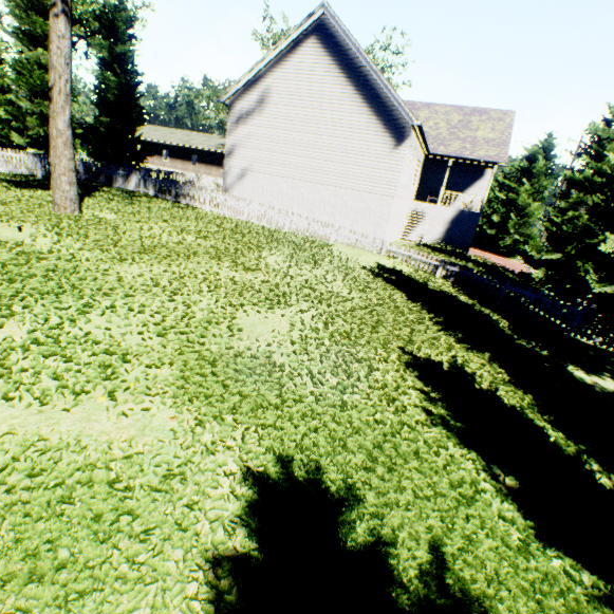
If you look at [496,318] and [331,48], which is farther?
[331,48]

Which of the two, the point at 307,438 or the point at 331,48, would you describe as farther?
the point at 331,48

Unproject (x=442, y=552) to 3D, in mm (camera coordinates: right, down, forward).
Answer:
(1380, 2496, 3455)

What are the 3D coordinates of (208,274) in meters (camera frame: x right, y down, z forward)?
(-2.49, -0.84, 8.61)

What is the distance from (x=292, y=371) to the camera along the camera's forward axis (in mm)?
5648

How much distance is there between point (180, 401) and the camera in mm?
4391

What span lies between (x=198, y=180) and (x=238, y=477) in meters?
34.2

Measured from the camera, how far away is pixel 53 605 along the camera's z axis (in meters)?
2.34

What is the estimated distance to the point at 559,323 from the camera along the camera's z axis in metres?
13.0

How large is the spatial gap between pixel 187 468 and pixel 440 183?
28882 millimetres

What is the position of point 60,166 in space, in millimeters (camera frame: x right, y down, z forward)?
(-8372, -4789, 11539)

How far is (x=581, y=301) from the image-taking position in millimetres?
14749

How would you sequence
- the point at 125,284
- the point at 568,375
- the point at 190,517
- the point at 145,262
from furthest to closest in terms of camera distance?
the point at 568,375, the point at 145,262, the point at 125,284, the point at 190,517

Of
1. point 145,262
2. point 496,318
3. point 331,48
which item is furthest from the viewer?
point 331,48

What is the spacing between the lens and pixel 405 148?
1626 centimetres

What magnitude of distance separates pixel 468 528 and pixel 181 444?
11.1 feet

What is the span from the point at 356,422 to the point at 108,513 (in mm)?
3115

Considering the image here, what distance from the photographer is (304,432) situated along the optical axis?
4.40m

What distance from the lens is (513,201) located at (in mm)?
33895

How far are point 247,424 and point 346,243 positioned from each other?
13363mm

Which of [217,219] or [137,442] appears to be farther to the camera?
[217,219]

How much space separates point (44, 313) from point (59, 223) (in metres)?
6.55

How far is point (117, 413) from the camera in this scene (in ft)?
12.9
